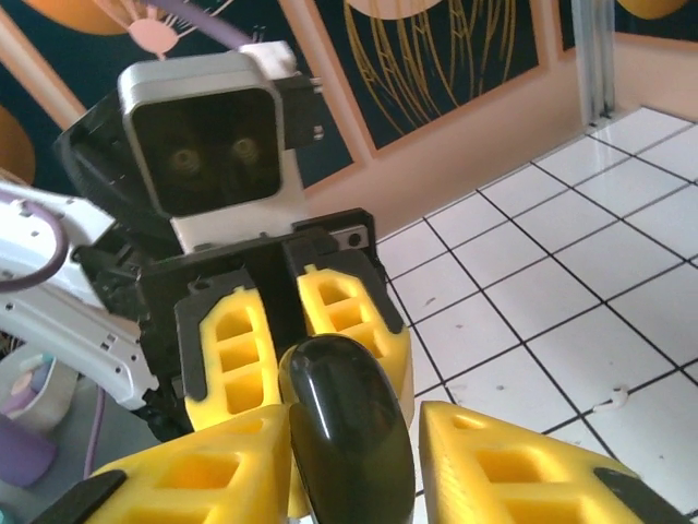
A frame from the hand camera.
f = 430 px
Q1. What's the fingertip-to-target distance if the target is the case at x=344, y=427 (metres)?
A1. The fingertips are 0.015 metres from the case at x=344, y=427.

